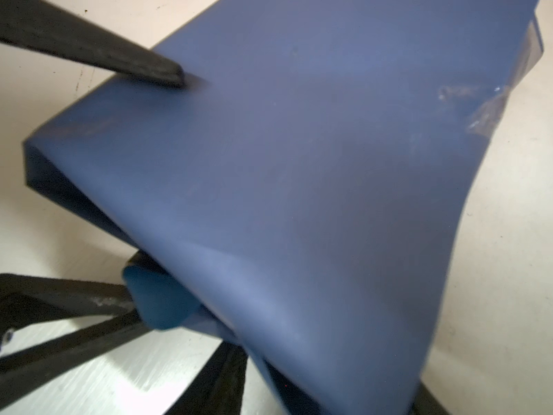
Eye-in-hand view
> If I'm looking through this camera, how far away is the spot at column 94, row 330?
roughly 9.5 cm
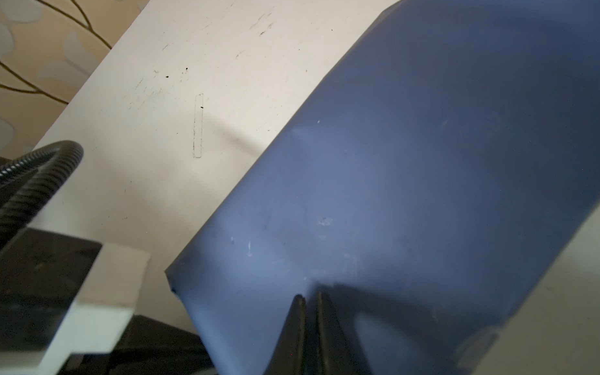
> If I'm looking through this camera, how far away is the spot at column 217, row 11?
roughly 33.6 cm
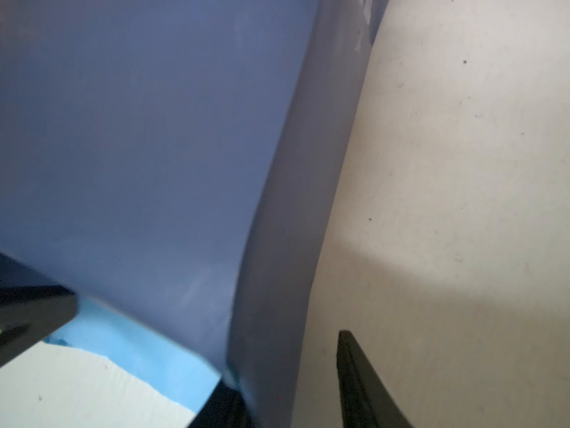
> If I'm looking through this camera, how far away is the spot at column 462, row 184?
roughly 10.2 cm
